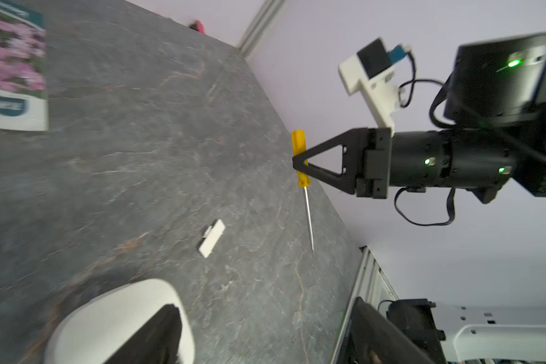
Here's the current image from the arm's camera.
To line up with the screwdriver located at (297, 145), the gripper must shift right.
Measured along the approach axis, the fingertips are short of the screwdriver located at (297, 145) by 17.8 cm.
